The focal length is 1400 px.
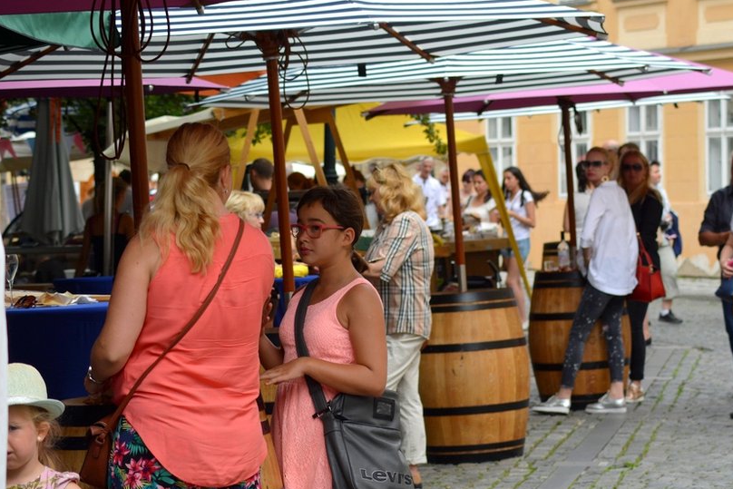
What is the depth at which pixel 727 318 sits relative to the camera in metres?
10.8

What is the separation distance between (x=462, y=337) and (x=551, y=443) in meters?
1.37

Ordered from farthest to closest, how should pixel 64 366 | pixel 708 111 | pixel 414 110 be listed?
pixel 708 111 > pixel 414 110 > pixel 64 366

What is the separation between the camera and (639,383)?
36.1 ft

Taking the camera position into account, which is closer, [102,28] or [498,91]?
[102,28]

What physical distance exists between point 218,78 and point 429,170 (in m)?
8.52

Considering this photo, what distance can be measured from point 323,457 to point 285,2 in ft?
7.75

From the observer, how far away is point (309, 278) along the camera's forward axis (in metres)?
7.85

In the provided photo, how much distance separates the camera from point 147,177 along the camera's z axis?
4.68 meters

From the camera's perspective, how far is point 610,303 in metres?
10.2

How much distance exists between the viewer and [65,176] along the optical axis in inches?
655

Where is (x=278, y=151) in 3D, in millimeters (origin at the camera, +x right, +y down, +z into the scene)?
(-405, -432, 6491)

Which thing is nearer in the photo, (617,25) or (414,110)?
(414,110)

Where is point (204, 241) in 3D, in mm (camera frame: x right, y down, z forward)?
(-448, -8, 3881)

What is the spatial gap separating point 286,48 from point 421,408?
2231mm

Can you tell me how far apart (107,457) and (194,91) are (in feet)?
26.5

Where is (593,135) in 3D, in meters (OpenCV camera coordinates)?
(5.03, -2.41, 31.08)

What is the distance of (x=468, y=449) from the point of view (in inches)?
337

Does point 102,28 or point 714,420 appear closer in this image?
point 102,28

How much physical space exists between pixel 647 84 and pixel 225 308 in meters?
8.88

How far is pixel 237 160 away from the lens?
601 inches

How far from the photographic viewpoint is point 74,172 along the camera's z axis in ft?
137

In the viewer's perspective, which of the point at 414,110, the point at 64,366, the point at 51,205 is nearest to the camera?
the point at 64,366
